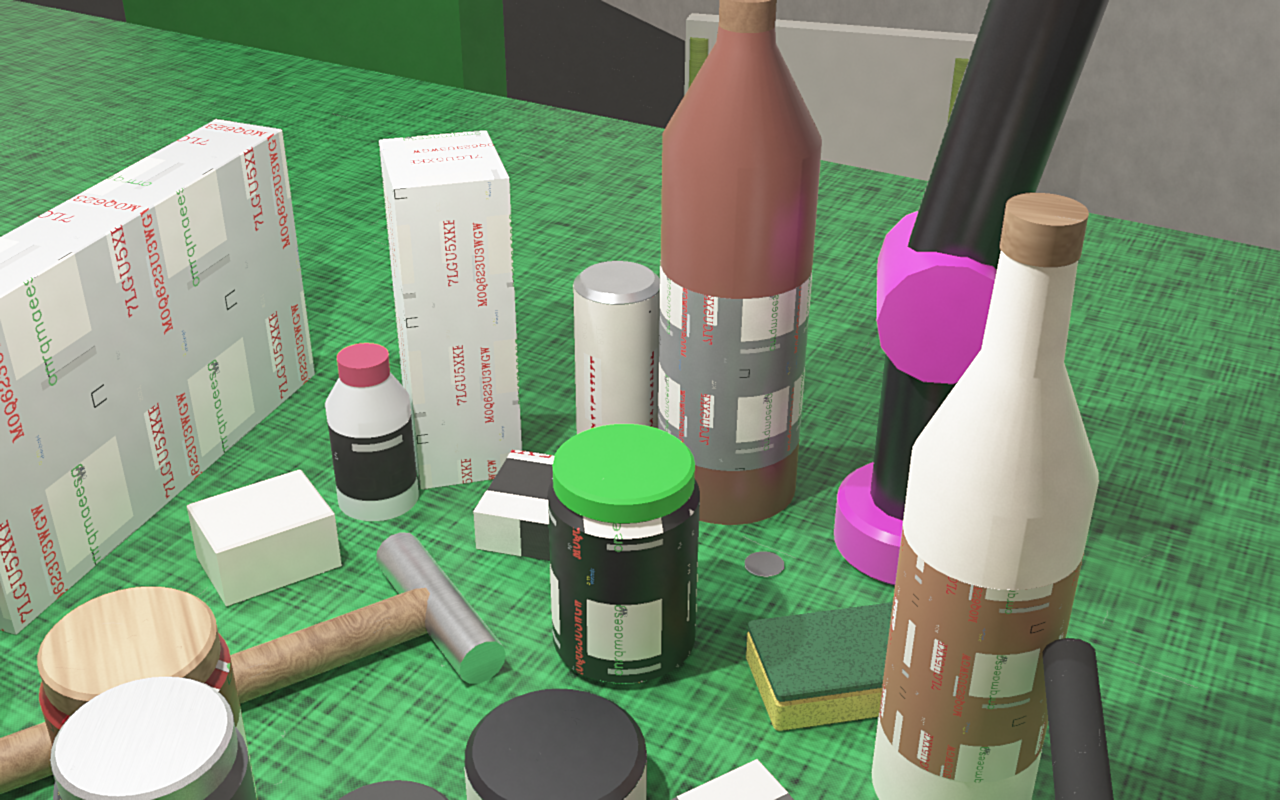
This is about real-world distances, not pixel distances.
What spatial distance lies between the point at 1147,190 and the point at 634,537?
9.358ft

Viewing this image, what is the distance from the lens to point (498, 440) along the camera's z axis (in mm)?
887

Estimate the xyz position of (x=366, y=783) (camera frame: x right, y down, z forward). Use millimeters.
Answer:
(-132, 185, 681)

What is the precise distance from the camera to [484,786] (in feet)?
2.081

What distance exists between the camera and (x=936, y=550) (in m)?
0.580

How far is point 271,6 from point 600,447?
4.494 ft

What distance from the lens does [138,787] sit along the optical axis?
1.608 ft

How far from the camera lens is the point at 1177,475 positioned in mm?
909

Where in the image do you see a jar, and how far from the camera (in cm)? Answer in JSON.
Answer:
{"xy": [623, 552], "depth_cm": 68.8}

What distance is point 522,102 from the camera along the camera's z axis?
4.938ft

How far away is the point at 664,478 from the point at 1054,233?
0.247 meters

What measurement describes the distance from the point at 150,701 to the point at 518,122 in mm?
1011

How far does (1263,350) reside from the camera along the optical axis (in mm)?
1051

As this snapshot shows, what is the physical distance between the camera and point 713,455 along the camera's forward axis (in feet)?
2.744

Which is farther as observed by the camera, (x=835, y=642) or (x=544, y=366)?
(x=544, y=366)

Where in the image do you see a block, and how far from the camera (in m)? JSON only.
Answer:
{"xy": [264, 536], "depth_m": 0.784}

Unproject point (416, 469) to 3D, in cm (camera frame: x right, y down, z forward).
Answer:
(-14.5, 4.5, 91.1)

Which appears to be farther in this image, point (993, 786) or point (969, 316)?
point (969, 316)

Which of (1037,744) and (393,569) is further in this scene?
(393,569)
